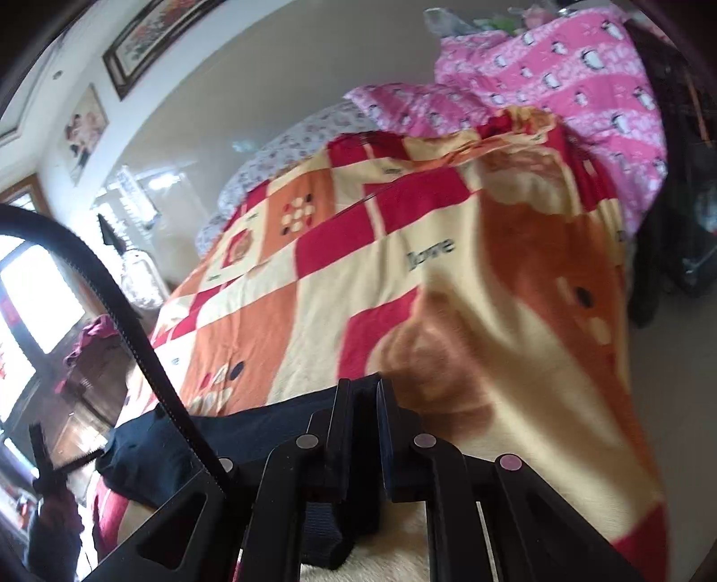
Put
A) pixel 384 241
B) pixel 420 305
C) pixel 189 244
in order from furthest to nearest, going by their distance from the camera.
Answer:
1. pixel 189 244
2. pixel 384 241
3. pixel 420 305

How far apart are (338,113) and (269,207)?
457 mm

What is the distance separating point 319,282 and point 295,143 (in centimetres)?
86.5

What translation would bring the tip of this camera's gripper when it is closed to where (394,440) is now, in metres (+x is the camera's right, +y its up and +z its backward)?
(0.009, -0.001, 0.050)

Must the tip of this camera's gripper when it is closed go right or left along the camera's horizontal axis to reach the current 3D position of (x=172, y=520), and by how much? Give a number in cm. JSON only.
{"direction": "left", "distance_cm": 4.8}

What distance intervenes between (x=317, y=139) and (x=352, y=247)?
2.639 ft

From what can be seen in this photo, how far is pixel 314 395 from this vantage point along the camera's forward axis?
8.30 inches

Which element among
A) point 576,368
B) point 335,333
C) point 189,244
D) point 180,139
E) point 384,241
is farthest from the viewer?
point 189,244

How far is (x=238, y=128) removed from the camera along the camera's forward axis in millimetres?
1098

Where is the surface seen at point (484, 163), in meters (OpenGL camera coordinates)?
(0.183, 0.229, -0.333)

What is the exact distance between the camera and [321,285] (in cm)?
34.9

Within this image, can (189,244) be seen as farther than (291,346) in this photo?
Yes

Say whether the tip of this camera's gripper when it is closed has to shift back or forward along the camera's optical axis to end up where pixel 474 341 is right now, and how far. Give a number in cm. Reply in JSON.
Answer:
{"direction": "forward", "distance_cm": 4.1}

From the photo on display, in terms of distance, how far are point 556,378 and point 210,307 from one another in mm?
522

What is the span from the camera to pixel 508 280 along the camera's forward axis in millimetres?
196

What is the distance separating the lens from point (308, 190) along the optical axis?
0.80 m

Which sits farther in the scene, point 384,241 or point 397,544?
point 384,241

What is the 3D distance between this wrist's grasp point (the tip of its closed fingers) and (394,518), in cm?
6.9

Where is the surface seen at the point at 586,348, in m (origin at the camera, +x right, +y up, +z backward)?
(0.138, -0.019, -0.126)

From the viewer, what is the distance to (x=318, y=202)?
76.7cm

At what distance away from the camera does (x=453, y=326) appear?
0.621ft

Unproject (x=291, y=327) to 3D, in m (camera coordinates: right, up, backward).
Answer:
(-0.085, -0.012, -0.334)

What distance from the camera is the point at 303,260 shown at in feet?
1.25

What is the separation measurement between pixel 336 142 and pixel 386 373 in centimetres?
91.7

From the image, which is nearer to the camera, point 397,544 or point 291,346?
point 397,544

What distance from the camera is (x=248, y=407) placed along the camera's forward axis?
0.844ft

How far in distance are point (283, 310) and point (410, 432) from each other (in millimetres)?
308
